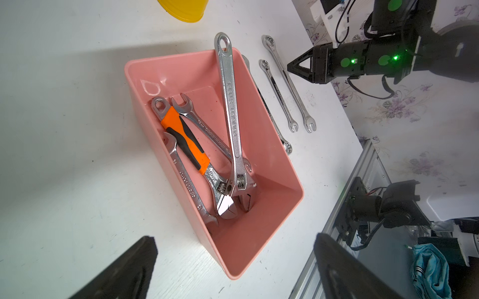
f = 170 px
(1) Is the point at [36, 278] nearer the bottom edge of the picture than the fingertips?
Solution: Yep.
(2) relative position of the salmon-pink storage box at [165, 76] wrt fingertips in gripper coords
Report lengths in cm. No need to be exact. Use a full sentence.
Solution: Expressed in the hand's own frame, the displacement to the salmon-pink storage box is 9 cm to the left, 7 cm up and 17 cm forward.
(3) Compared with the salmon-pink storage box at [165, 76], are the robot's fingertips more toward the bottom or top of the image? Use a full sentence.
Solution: The robot's fingertips are closer to the bottom edge than the salmon-pink storage box at [165, 76].
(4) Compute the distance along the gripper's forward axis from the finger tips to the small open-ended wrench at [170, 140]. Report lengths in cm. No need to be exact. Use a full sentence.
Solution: In the gripper's forward direction, the gap from the tips to the small open-ended wrench at [170, 140] measures 15 cm.
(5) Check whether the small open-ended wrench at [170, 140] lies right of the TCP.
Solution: Nope.
